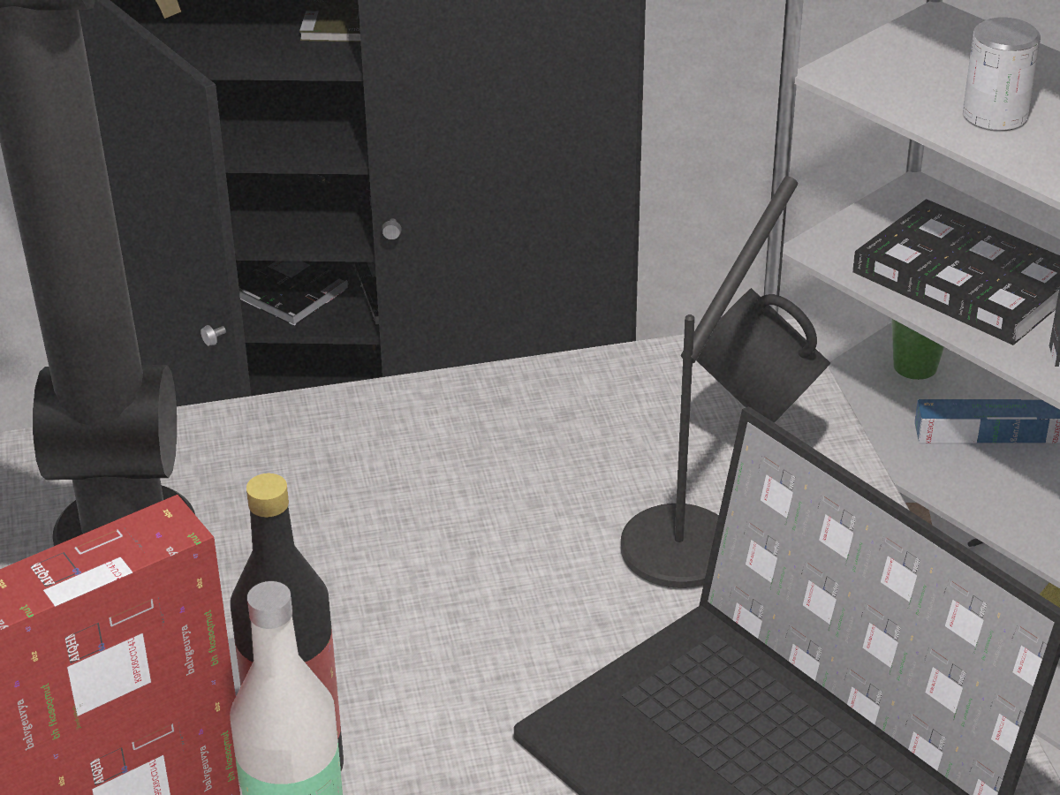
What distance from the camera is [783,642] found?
1.79m

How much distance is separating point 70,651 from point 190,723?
14.6cm

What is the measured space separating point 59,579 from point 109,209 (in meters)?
0.35

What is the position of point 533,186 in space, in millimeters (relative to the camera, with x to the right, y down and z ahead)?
(6, -293, 2904)

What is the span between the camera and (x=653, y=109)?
3922 millimetres

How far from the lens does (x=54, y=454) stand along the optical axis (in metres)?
1.79

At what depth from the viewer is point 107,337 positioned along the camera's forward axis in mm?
1730

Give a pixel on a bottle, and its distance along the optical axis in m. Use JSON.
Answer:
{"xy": [283, 709], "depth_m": 1.484}

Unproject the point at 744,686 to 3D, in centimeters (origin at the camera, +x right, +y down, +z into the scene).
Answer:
(18.2, 24.6, 177.4)

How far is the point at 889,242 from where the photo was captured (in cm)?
259.9

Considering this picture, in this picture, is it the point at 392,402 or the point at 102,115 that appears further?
the point at 102,115

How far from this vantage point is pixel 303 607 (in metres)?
1.59

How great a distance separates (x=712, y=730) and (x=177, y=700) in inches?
17.85

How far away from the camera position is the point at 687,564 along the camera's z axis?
1.89 m

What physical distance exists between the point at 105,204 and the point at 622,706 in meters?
0.59

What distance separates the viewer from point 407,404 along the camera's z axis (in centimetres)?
210.3

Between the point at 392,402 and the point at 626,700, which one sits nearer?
the point at 626,700

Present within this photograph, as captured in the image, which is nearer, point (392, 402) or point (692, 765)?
point (692, 765)
